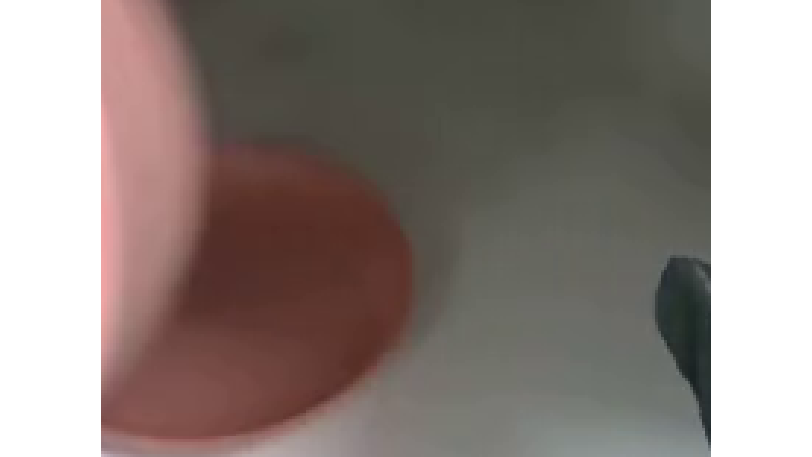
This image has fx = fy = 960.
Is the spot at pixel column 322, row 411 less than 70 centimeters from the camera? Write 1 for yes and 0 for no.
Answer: 1
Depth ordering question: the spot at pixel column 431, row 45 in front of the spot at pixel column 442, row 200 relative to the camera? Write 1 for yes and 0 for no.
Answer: 0
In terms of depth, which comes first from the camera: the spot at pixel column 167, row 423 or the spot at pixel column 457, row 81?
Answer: the spot at pixel column 167, row 423
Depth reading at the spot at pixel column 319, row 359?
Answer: 38.3 centimeters
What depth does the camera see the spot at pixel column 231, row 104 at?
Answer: 54.6 centimeters
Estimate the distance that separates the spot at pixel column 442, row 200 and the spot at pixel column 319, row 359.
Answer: 13.7 centimeters
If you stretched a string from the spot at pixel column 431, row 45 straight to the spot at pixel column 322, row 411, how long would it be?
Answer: 28.5 centimeters
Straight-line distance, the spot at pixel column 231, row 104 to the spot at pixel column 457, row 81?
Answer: 12.8 centimeters
